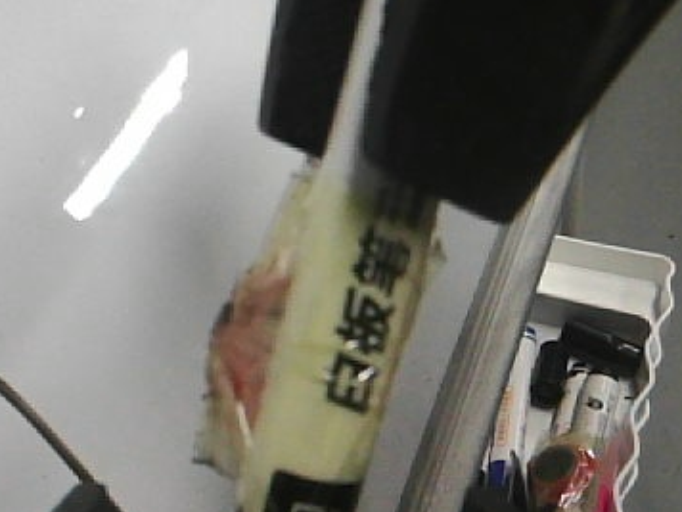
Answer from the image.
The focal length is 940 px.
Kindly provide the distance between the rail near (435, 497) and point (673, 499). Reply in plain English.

About 105.2 centimeters, straight-line.

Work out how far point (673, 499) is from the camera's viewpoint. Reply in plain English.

The depth is 119.4 centimeters.

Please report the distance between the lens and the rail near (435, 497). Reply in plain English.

I'd estimate 24.4 centimeters.

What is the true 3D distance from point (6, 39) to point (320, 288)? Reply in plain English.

~13.7 centimeters

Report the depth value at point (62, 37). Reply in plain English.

Its depth is about 21.5 centimeters.

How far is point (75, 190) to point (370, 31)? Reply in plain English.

12.5 centimeters

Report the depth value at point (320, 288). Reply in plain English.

10.0 centimeters.

